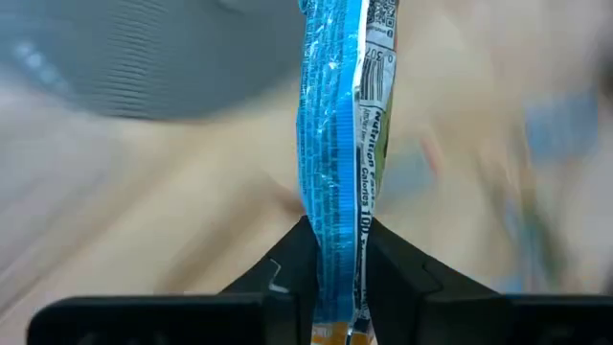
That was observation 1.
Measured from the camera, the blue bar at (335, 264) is 8.0 cm away.
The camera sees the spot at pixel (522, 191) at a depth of 30.7 cm.
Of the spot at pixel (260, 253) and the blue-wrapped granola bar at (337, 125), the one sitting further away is the spot at pixel (260, 253).
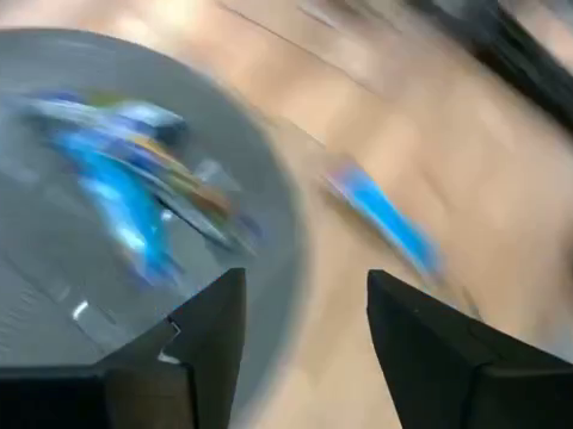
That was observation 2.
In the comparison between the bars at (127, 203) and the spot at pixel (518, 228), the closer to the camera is the bars at (127, 203).
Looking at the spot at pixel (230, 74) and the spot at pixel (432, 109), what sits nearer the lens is the spot at pixel (230, 74).
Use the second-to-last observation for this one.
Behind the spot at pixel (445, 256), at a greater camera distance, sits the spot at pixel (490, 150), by 4.3 cm.
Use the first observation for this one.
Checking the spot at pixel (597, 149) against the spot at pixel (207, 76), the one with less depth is the spot at pixel (207, 76).
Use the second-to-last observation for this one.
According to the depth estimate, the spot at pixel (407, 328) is 6.1 cm from the camera.
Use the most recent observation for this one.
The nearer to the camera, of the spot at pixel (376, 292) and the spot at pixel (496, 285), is the spot at pixel (376, 292).
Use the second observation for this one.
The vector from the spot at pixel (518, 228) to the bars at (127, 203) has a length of 40.3 cm.
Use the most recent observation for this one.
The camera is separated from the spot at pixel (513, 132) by 47.5 cm.
